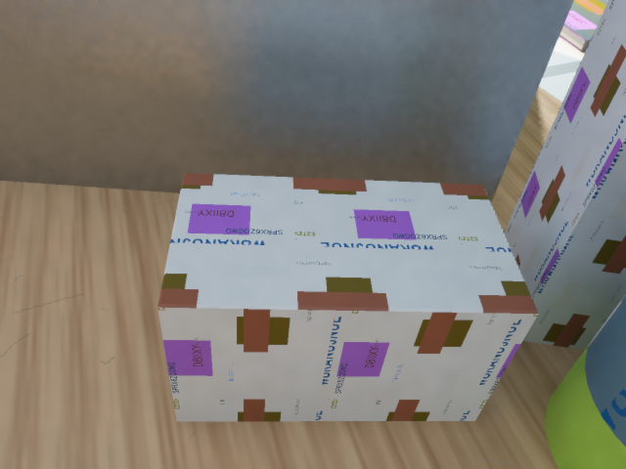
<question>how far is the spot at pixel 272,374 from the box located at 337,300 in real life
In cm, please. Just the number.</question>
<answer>4.3</answer>
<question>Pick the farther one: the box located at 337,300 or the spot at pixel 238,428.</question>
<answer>spot at pixel 238,428</answer>
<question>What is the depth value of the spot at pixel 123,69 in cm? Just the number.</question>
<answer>26.8</answer>
